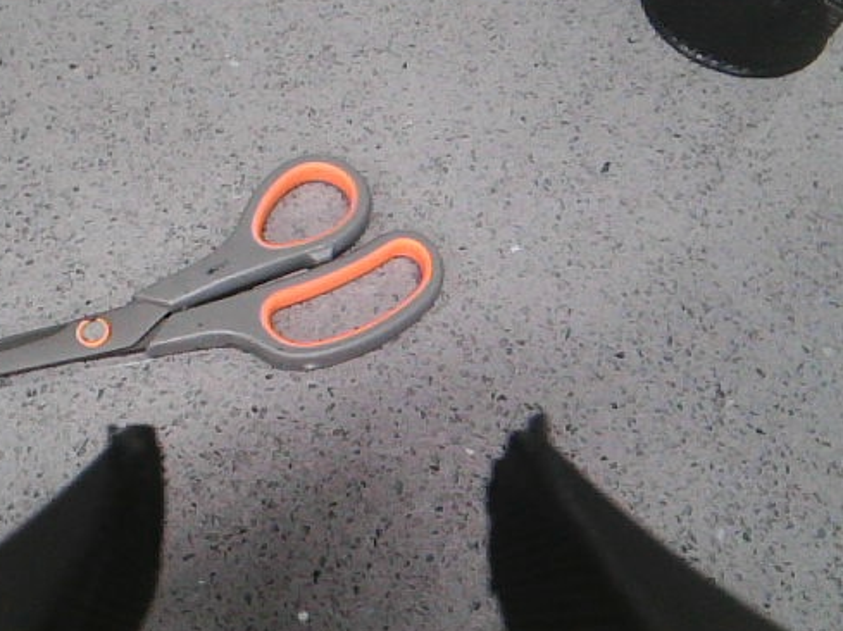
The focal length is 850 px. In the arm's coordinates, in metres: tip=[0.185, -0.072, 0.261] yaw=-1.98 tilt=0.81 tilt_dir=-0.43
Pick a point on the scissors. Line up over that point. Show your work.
Scissors: pixel (212, 295)
Spot straight below the gripper: (301, 584)
Error right in the picture ≈ -0.034 m
Error up in the picture ≈ 0.090 m
Picture right, in the arm's axes = (cos(yaw), sin(yaw)) = (cos(-1.98), sin(-1.98)) = (-0.398, -0.917)
Picture up, in the arm's axes = (-sin(yaw), cos(yaw)) = (0.917, -0.398)
Move = error right × picture right + error up × picture up = -0.034 × (-0.398, -0.917) + 0.090 × (0.917, -0.398) = (0.096, -0.005) m
Target = tip + move = (0.185, -0.072) + (0.096, -0.005) = (0.281, -0.077) m
Length of the move = √(0.096² + (-0.005)²) = 0.096 m
Lined up to begin with (within 0.02 m)? 0.096 ≥ 0.02, so no
